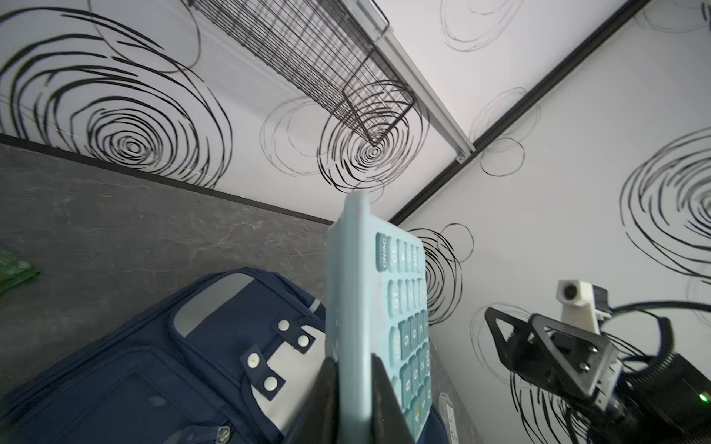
(1) How far away from the viewer does the surface at (584, 63) sit?
Solution: The camera is 0.676 meters from the surface at (584, 63).
(2) Say whether the surface at (416, 68) is located less than 0.2 meters from the camera that shot this. Answer yes or no.
Solution: no
(3) Depth to the surface at (488, 322), please.
Solution: About 0.351 meters.
